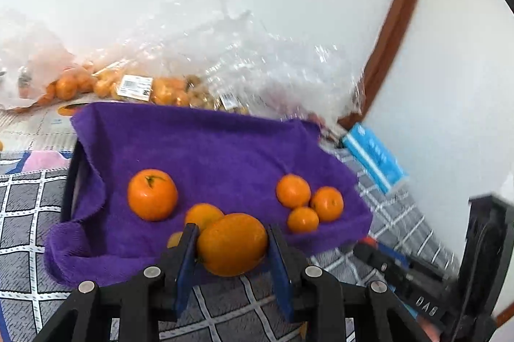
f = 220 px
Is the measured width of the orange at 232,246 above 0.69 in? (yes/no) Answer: Yes.
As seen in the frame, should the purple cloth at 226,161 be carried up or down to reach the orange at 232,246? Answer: Down.
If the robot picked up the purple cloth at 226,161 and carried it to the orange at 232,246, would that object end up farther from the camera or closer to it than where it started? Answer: Closer.
